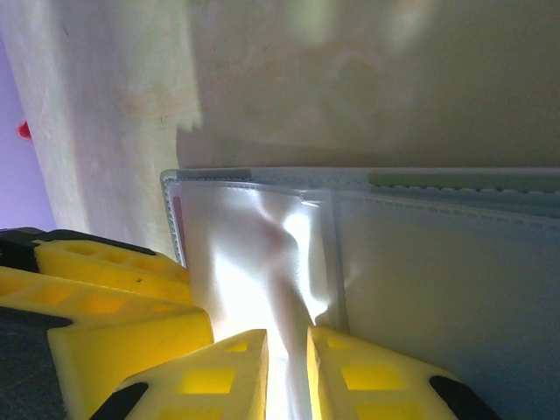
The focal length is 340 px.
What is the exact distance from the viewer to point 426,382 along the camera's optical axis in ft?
0.20

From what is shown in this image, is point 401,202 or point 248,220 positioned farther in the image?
point 248,220

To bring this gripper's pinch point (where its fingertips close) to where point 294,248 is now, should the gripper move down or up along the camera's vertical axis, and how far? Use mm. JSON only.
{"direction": "up", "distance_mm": 27}

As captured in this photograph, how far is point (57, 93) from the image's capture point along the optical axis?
0.28m

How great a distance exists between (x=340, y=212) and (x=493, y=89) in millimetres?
37

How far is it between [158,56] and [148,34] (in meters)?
0.01

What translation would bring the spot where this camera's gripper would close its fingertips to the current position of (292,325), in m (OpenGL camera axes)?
(0.001, 0.003, -0.007)

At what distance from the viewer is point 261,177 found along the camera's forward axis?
99 mm

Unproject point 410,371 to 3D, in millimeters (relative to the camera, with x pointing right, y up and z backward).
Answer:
(25, -31, -66)

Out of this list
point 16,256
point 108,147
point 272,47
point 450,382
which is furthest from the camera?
point 108,147

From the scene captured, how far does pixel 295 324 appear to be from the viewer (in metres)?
0.10

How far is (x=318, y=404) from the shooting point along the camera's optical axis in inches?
2.83

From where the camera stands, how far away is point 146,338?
83mm

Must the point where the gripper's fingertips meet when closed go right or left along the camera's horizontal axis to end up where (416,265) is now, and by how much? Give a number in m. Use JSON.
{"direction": "right", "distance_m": 0.024}

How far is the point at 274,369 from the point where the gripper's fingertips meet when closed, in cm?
2.5

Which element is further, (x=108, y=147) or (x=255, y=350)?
(x=108, y=147)

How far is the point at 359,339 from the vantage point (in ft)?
0.26

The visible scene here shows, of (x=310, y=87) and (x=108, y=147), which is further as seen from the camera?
(x=108, y=147)

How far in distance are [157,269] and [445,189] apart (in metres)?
0.10

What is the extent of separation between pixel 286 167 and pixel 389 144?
3.1 centimetres

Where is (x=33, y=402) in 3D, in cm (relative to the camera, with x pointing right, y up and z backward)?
(-5.2, -4.0, -7.1)

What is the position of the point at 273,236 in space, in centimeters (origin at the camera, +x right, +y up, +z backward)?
(-0.3, -0.7, -9.6)

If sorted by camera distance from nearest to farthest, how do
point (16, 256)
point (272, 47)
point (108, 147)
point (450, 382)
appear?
point (450, 382) → point (272, 47) → point (16, 256) → point (108, 147)

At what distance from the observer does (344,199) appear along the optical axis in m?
0.08

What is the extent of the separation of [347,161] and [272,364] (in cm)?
7.3

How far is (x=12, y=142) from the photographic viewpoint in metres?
0.51

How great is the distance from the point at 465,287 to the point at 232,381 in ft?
0.15
